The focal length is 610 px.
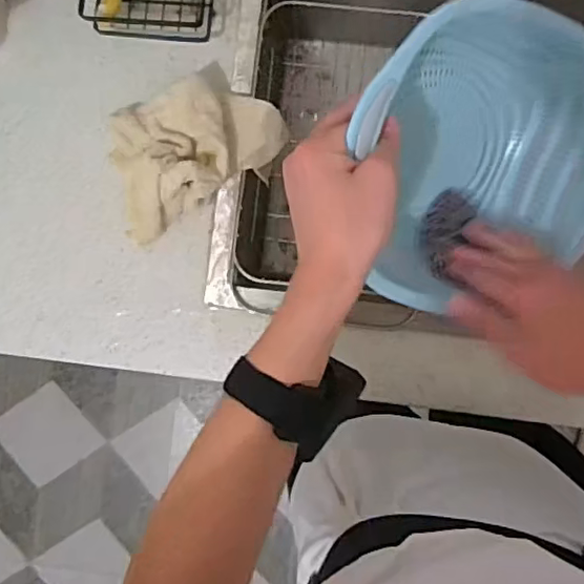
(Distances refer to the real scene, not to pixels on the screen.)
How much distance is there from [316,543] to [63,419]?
3.836 feet

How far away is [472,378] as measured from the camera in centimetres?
65.2

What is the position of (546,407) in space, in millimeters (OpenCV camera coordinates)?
(257, 112, 638)

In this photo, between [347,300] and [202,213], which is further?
[202,213]

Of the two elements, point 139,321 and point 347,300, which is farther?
point 139,321

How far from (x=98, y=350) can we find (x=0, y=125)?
0.900 feet

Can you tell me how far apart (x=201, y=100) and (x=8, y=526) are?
4.323ft

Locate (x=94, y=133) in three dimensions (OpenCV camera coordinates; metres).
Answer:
(-0.218, -0.176, 0.660)

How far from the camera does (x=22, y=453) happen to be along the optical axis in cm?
151.1

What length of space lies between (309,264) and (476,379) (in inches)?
13.05

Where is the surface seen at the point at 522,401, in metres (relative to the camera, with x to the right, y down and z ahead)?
(0.236, 0.108, 0.645)

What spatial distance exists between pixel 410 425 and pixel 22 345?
0.417 m

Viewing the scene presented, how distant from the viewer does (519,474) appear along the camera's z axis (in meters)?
0.553

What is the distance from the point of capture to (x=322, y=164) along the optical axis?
39.2 centimetres

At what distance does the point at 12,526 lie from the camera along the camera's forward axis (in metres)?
1.525

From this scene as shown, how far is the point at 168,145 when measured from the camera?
1.974 ft

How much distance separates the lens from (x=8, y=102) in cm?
66.6

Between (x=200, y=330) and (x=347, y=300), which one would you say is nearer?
(x=347, y=300)

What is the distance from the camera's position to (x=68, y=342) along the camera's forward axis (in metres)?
0.674

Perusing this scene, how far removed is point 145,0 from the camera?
616mm

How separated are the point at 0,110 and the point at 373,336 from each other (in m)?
0.480
